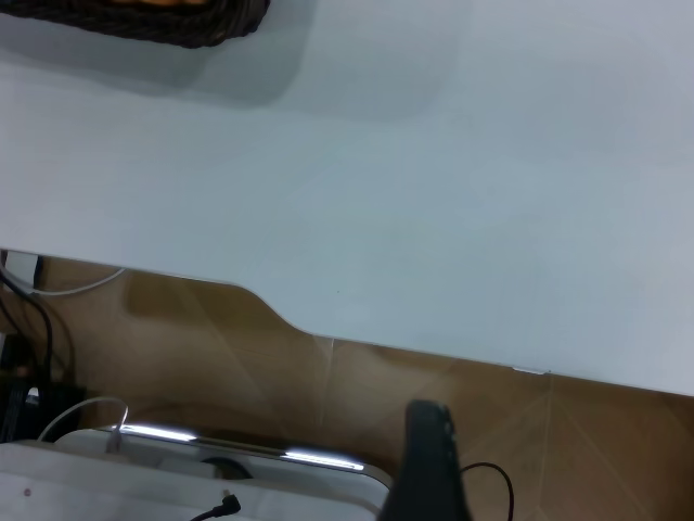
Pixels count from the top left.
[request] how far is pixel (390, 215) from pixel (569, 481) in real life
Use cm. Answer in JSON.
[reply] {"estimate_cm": 45.8}
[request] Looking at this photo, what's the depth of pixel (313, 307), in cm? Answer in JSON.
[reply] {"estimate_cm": 43.2}
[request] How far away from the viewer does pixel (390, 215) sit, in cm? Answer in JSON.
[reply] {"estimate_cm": 43.1}
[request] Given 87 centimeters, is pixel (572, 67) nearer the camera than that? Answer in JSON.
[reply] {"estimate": true}
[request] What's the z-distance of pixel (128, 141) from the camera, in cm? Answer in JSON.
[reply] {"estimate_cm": 45.6}
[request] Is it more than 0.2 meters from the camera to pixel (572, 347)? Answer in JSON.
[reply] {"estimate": true}
